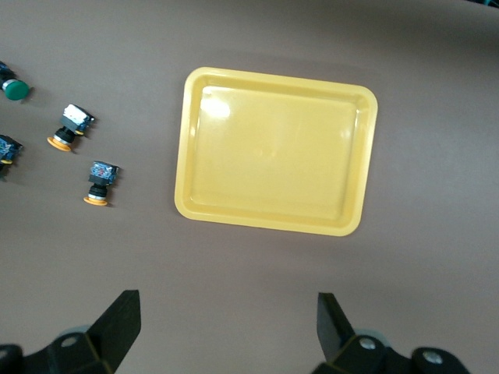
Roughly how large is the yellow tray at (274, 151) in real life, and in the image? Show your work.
Actual span ≈ 33.7 cm
Opposite edges: (179, 141), (368, 162)
Apparent span = sqrt((368 - 179)^2 + (162 - 141)^2) = 190 px
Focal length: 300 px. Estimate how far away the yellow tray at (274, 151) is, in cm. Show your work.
Depth = focal length * actual span / apparent span = 300 * 33.7 / 190 = 53.2 cm
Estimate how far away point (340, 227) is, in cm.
55.2
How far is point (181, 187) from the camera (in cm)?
53.3
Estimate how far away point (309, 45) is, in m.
0.53
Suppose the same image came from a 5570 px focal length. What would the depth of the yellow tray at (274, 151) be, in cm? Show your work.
Depth = focal length * actual span / apparent span = 5570 * 33.7 / 190 = 987.9 cm
